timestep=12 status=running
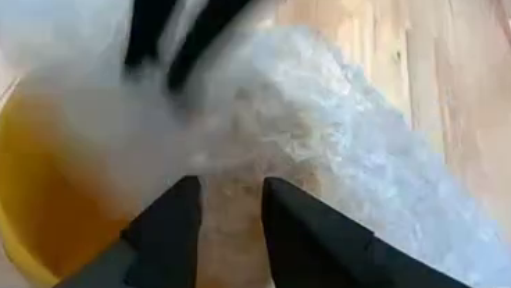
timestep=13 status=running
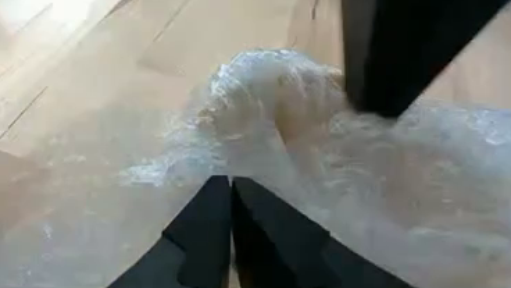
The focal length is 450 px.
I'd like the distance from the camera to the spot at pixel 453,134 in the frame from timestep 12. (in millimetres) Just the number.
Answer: 282
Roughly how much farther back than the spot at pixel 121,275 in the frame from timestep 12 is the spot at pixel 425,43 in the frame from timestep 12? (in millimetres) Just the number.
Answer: 271
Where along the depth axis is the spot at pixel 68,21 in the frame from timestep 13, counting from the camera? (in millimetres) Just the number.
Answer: 317
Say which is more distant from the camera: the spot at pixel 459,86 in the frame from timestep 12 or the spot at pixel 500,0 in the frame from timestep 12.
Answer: spot at pixel 500,0 in the frame from timestep 12
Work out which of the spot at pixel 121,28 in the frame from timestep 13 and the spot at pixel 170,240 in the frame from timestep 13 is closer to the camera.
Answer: spot at pixel 170,240 in the frame from timestep 13
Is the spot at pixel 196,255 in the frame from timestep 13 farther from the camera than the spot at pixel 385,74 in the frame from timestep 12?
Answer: no
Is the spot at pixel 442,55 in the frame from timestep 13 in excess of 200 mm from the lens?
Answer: no
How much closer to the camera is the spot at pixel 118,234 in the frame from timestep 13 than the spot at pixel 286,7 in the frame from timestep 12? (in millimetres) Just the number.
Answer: 111
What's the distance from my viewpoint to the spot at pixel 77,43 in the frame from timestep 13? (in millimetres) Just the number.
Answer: 301
